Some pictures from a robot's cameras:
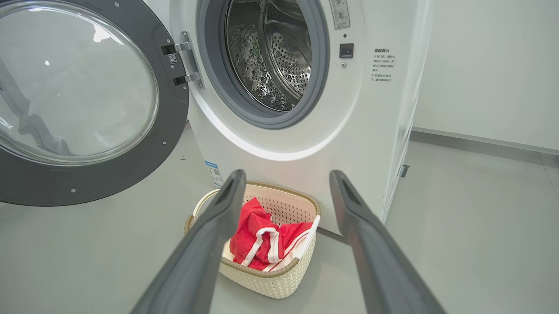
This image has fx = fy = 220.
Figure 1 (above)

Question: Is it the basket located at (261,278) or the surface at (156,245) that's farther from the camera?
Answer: surface at (156,245)

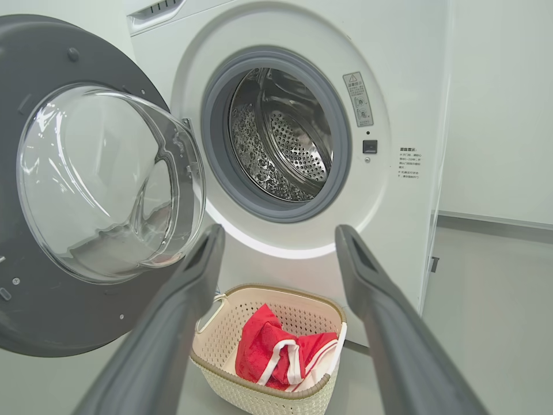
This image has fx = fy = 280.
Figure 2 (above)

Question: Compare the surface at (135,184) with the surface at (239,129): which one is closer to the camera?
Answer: surface at (135,184)

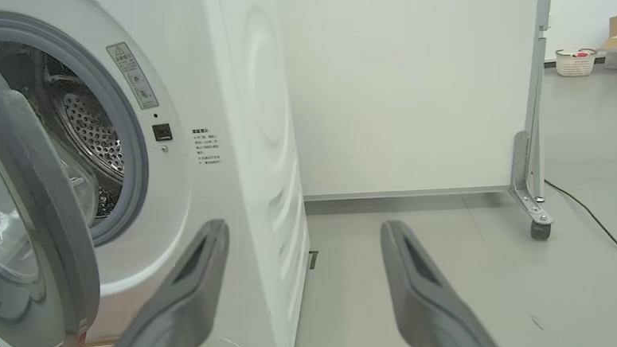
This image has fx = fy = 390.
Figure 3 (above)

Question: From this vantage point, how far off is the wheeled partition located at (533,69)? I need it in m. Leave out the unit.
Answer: 1.006

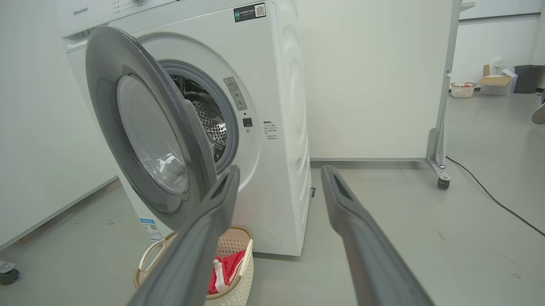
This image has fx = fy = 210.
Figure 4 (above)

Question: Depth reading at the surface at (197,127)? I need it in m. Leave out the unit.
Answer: 0.332

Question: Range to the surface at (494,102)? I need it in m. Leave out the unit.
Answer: 2.034

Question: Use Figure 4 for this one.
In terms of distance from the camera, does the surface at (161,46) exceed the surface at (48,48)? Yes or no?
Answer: no

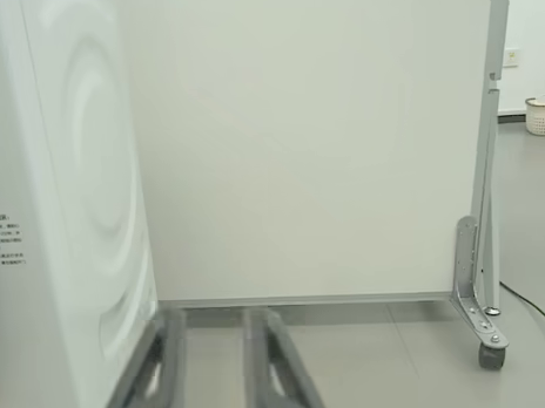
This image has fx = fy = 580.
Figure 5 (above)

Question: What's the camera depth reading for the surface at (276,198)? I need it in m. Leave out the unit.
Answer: 1.116

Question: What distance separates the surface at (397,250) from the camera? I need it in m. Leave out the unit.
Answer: 1.149

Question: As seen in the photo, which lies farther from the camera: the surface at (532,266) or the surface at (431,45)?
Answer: surface at (532,266)

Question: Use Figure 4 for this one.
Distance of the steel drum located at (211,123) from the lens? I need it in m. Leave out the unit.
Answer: 0.558

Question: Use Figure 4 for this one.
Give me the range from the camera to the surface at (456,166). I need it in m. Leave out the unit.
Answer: 1.042

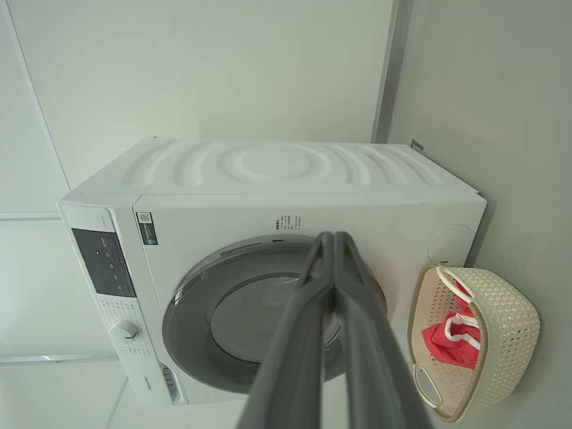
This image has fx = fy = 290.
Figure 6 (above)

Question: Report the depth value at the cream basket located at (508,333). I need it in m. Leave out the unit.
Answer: 0.425

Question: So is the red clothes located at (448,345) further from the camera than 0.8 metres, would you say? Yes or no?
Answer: no

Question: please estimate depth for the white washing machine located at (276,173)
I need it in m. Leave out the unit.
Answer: 0.699

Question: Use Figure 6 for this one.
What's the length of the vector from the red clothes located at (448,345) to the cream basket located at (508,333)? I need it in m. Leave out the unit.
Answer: 0.119

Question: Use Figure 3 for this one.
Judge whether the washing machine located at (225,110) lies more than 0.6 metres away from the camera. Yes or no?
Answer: no

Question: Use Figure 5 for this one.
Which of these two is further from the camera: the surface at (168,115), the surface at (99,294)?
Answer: surface at (168,115)

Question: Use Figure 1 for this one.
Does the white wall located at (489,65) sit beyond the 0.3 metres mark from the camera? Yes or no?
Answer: yes

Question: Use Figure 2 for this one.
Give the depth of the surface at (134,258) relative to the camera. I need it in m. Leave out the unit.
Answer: 0.373

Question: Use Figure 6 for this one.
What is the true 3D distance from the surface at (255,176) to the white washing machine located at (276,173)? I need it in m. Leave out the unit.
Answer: 0.049

